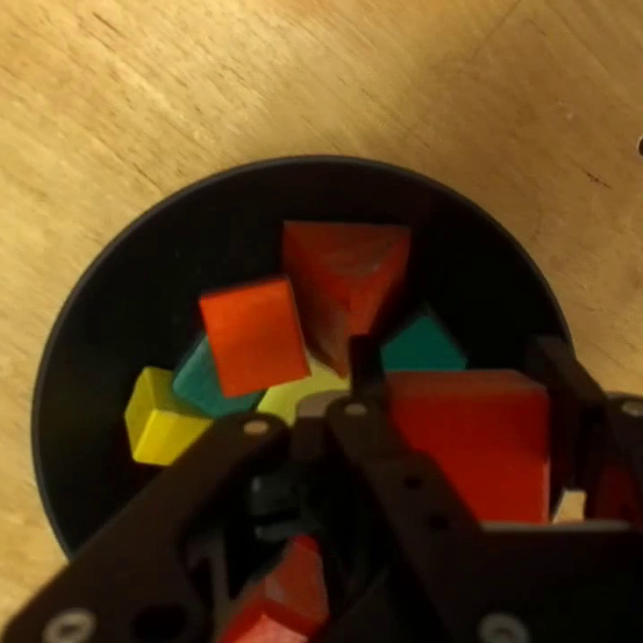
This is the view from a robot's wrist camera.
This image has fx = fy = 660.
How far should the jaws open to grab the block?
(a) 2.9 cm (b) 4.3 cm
a
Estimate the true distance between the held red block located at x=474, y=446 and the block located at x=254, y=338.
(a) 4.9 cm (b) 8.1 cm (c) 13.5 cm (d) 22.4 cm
b
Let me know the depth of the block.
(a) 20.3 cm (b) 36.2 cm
a
